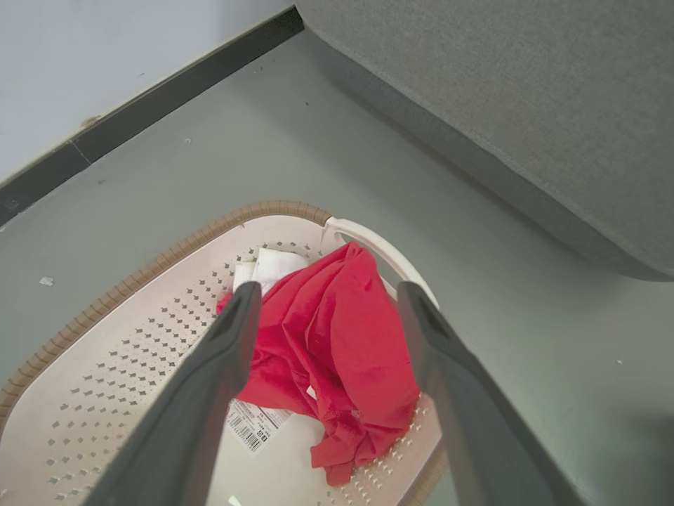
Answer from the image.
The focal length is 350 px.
Going straight from the point at column 438, row 260 to the barcode label at column 252, row 429 covers 291 mm.
The vector from the point at column 583, row 81 to the point at column 665, row 388 has a length of 377 mm.
In camera coordinates, the barcode label at column 252, row 429 has a depth of 349 mm.
Relative to the camera, the point at column 418, row 81 sits at a depth of 351 mm.
distance from the point at column 434, row 263 to the point at column 418, row 81 is roughly 217 mm
